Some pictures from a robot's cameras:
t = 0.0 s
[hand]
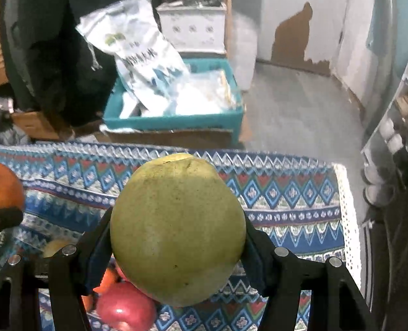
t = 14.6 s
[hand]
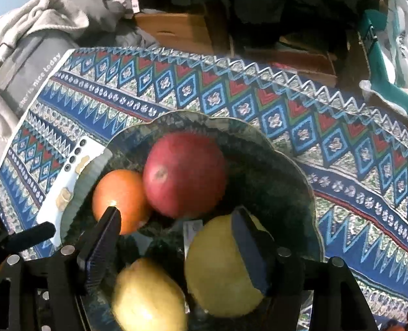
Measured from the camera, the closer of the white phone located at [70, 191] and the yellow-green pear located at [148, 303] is the yellow-green pear.
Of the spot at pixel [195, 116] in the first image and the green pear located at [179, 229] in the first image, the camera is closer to the green pear located at [179, 229] in the first image.
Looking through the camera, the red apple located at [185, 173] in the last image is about 0.14 m away.
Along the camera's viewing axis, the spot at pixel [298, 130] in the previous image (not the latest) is 0.96 m out.
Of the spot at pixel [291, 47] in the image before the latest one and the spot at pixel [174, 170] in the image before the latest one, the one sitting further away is the spot at pixel [291, 47] in the image before the latest one.
